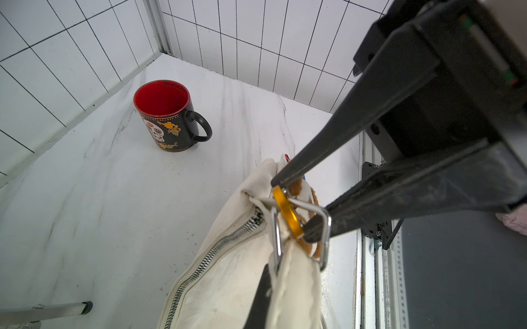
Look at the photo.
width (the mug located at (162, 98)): 98 millimeters
